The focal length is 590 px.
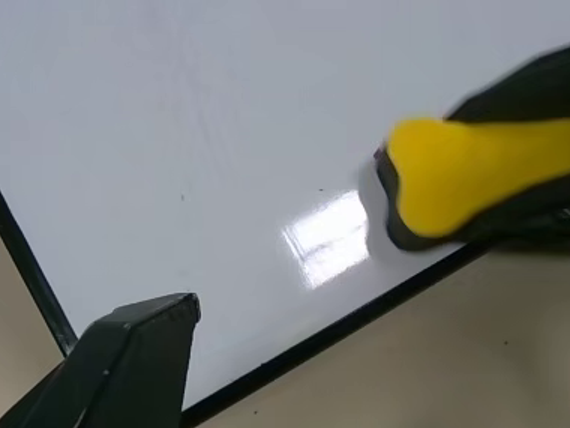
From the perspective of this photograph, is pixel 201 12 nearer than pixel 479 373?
No

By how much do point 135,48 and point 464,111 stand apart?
99mm

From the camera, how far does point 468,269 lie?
0.572 feet

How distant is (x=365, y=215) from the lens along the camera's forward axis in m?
0.175

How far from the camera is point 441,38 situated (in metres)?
0.201

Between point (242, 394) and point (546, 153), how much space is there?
0.111 meters

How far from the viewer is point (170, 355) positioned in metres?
0.091

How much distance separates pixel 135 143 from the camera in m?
0.174

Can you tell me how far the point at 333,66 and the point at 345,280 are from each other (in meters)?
0.070

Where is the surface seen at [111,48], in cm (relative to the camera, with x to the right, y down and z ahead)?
(-5.0, -4.8, 18.4)

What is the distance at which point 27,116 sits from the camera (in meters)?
0.173

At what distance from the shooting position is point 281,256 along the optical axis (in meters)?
0.168

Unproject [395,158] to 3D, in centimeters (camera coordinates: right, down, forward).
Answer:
(3.2, -1.6, 17.0)

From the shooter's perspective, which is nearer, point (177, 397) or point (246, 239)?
point (177, 397)

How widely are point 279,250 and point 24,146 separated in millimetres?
74

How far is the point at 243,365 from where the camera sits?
156 mm
